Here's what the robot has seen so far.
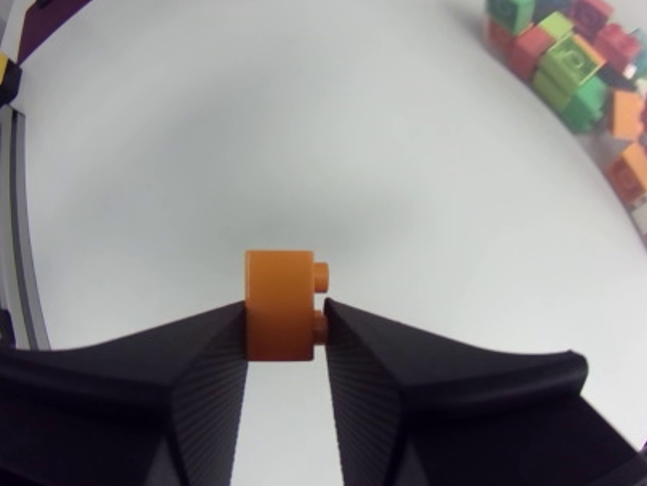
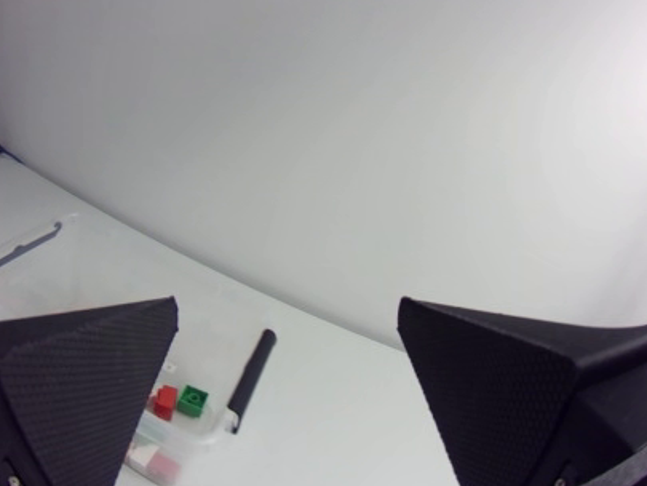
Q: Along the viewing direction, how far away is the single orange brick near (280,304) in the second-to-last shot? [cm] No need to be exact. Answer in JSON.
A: {"value_cm": 10}
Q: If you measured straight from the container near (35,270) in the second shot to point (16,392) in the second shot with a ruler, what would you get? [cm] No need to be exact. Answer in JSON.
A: {"value_cm": 39}
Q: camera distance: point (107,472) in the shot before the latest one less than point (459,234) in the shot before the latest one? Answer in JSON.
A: {"value": true}
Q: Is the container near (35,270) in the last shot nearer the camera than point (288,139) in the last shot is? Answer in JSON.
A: {"value": true}
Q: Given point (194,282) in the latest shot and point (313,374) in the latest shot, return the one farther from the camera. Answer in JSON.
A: {"value": "point (313,374) in the latest shot"}
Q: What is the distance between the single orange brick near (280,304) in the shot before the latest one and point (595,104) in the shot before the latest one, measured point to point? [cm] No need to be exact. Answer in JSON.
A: {"value_cm": 22}
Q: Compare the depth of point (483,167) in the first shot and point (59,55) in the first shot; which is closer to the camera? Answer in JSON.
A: {"value": "point (483,167) in the first shot"}
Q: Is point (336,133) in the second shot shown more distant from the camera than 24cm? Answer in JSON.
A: {"value": true}
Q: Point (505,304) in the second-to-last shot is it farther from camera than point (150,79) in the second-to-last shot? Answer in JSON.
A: {"value": false}
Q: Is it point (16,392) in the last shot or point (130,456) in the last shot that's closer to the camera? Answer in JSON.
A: {"value": "point (16,392) in the last shot"}
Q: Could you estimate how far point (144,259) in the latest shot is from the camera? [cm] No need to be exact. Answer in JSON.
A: {"value_cm": 37}
